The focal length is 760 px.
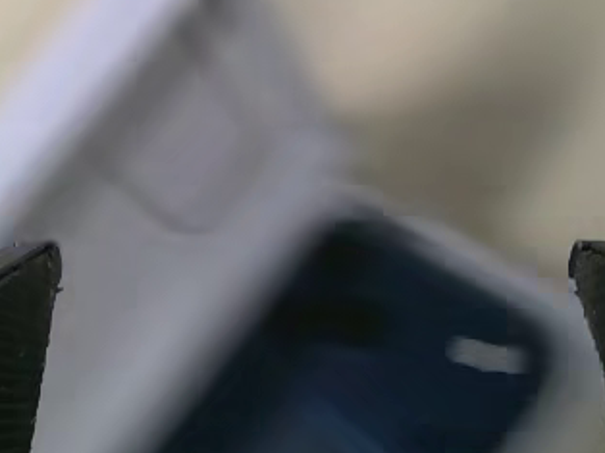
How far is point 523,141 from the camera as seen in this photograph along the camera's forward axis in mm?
200

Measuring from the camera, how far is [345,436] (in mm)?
173

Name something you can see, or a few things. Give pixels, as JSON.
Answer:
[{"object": "lid", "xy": [124, 168]}]

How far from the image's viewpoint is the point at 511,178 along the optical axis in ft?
0.64

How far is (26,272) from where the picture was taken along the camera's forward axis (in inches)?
3.38

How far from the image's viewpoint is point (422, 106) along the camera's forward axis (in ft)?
0.73

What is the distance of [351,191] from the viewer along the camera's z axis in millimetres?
212

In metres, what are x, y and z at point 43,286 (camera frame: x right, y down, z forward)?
(-0.032, 0.007, 0.093)

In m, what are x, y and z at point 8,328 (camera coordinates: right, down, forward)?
(-0.031, 0.011, 0.079)

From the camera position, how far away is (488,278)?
178mm

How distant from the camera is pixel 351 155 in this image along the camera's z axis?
22.4 centimetres
